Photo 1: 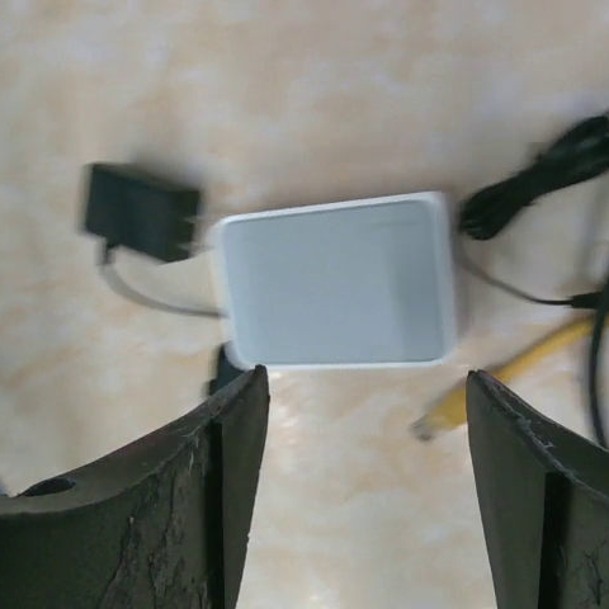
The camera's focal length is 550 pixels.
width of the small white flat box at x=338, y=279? Approximately 0.069m.
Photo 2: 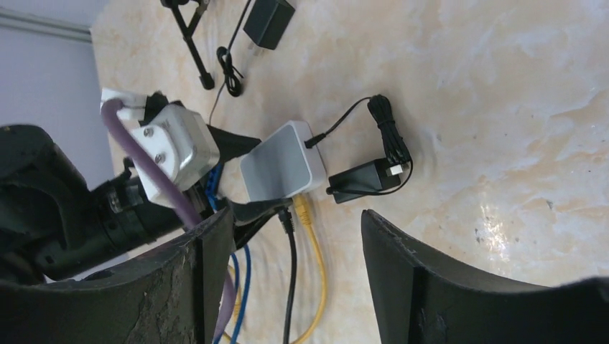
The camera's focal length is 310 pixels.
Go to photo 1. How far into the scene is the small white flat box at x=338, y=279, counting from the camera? I'd estimate 0.229m.
